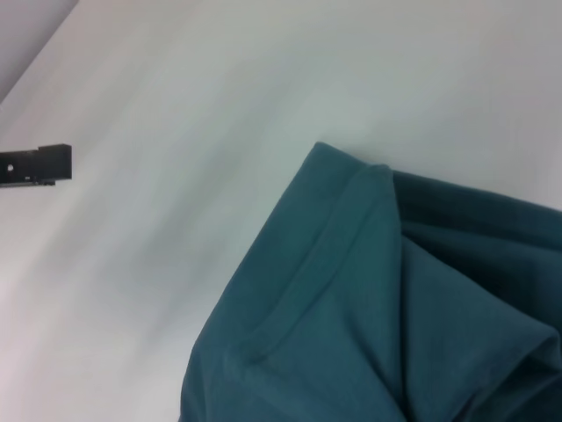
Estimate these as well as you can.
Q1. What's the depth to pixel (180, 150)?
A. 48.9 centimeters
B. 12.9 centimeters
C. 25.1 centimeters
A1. A

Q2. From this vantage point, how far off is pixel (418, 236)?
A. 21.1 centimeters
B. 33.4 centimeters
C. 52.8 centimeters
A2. B

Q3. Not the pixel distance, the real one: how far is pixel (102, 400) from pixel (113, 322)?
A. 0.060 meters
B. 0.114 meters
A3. A

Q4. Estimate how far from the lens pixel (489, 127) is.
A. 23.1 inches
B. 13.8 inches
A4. B

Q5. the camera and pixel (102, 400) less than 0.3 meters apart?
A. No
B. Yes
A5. A

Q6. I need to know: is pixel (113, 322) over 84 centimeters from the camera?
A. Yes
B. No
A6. B

